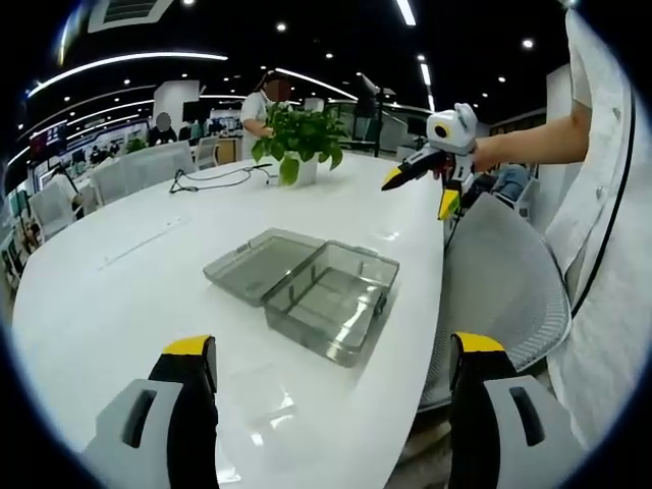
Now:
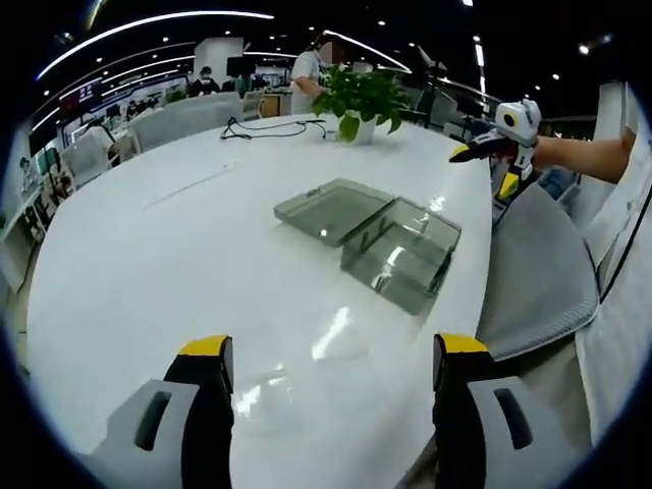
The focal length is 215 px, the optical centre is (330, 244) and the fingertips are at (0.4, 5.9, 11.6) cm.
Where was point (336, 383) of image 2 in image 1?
[269, 441]
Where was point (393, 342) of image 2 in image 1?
[327, 398]
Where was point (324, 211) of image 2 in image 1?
[253, 267]
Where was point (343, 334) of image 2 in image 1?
[272, 393]
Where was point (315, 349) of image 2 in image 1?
[245, 408]
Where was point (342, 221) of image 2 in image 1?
[270, 276]
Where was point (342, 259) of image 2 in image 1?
[267, 317]
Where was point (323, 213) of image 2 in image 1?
[252, 269]
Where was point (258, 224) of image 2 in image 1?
[193, 285]
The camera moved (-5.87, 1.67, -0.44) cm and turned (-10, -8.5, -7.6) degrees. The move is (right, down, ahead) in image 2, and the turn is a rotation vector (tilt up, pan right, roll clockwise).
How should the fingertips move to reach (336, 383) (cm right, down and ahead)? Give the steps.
Match in image 1: (269, 441)
Lens distortion: too large to triangulate
Depth by eye ~ 16.1 cm
Right of the camera ~ 0.5 cm
Down from the camera ~ 12.3 cm
From the fingertips = (right, down, depth) - fingertips = (0.5, 12.3, 16.1) - (0.4, 5.9, 11.6) = (0.1, 6.4, 4.5) cm
If I closed now, would that point be between the fingertips? no
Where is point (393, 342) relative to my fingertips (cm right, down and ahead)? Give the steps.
Match in image 1: (327, 398)
Lens distortion: too large to triangulate
Depth by eye ~ 19.5 cm
Right of the camera ~ 6.4 cm
Down from the camera ~ 10.0 cm
From the fingertips = (right, down, depth) - fingertips = (6.4, 10.0, 19.5) - (0.4, 5.9, 11.6) = (6.0, 4.1, 7.9) cm
If I closed now, would that point be between the fingertips? no
